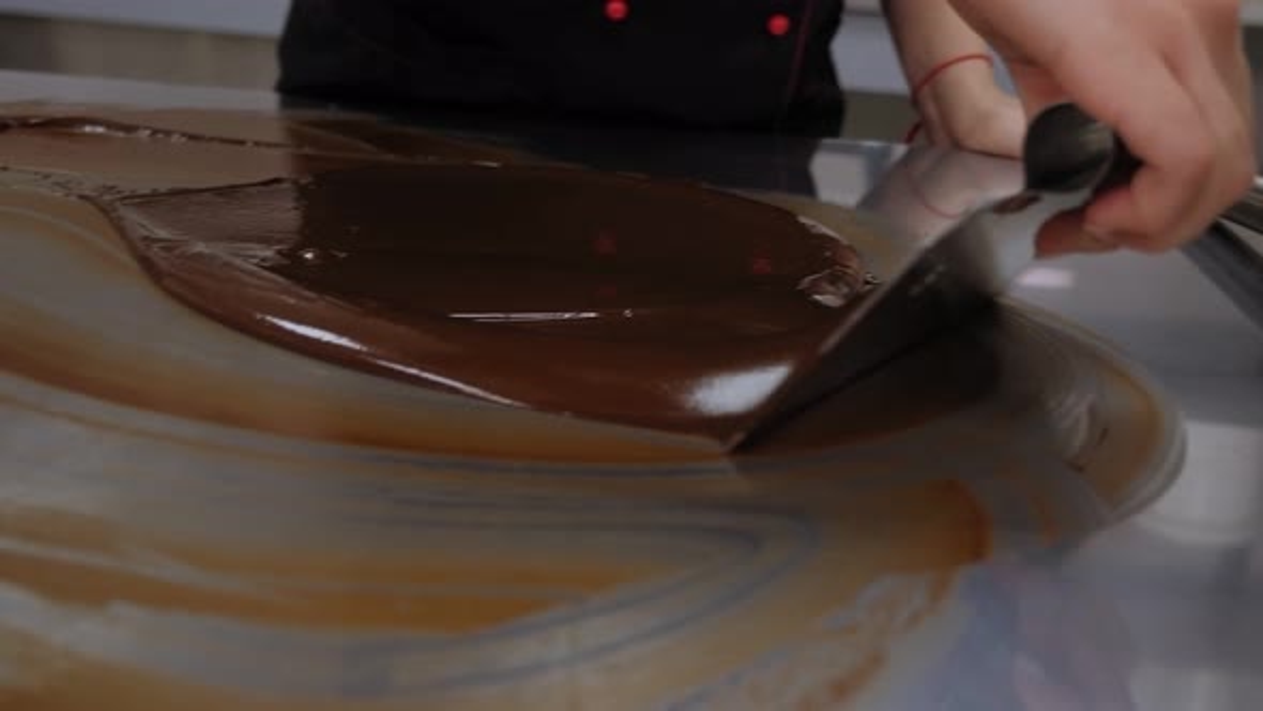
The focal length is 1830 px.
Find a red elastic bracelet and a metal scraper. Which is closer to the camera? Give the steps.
Red elastic bracelet: at (947, 67), depth ≈ 135.9 cm
Metal scraper: at (964, 262), depth ≈ 85.2 cm
Depths: 85.2 < 135.9
Closer: metal scraper
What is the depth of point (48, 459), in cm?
78.2
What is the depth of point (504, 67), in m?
1.293
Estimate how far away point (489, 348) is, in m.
0.840
